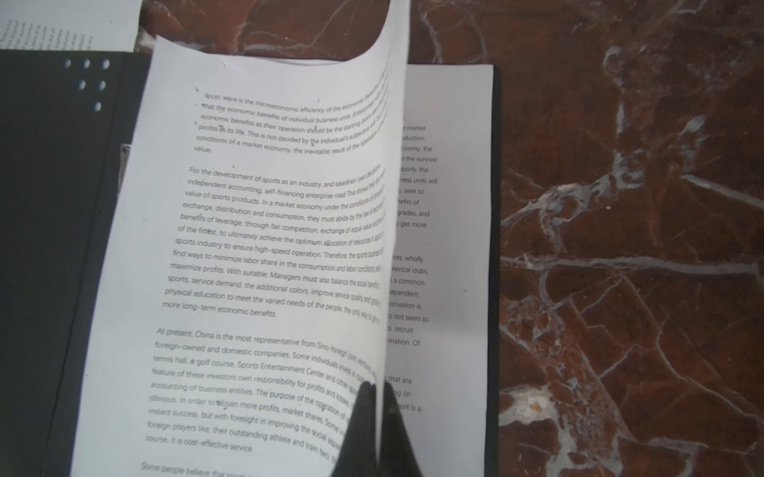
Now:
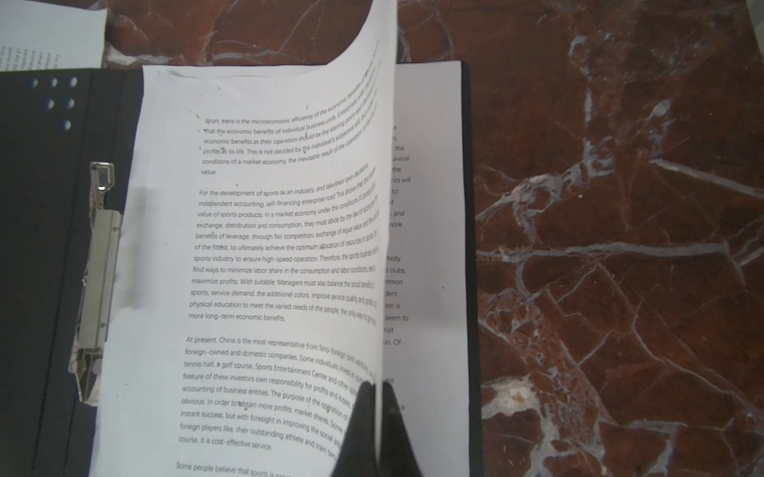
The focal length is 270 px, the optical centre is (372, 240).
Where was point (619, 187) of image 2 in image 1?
[648, 200]
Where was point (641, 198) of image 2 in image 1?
[670, 213]
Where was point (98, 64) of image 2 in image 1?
[131, 49]
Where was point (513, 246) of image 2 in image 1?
[538, 254]
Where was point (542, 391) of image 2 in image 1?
[561, 402]
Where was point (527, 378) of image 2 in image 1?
[546, 388]
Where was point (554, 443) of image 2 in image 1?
[571, 455]
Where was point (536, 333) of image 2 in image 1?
[557, 343]
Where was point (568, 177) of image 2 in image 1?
[596, 187]
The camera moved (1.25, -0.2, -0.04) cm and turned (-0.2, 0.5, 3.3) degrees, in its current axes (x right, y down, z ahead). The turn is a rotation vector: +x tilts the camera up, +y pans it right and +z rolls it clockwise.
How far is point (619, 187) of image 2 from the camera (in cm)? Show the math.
In image 1: (648, 200)
Lens distortion: small
Corrected for the turn = (648, 200) rotated by (0.2, -0.5, -3.3) degrees = (641, 184)
Disparity in x = 641 - 619 = 22 px
Pixels from centre = 641 - 372 = 269 px
Depth = (focal length · move right - pixels from centre · move ahead) / disparity = (270 · 1.25 - 269 · (-0.04)) / 22 = (337.5 - (-10.76)) / 22 = 348.26 / 22 = 15.8 cm
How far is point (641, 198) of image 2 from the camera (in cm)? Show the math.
In image 1: (670, 213)
Lens distortion: small
Corrected for the turn = (670, 213) rotated by (0.2, -0.5, -3.3) degrees = (663, 195)
Disparity in x = 663 - 641 = 22 px
Pixels from centre = 663 - 372 = 291 px
Depth = (focal length · move right - pixels from centre · move ahead) / disparity = (270 · 1.25 - 291 · (-0.04)) / 22 = (337.5 - (-11.64)) / 22 = 349.14 / 22 = 15.9 cm
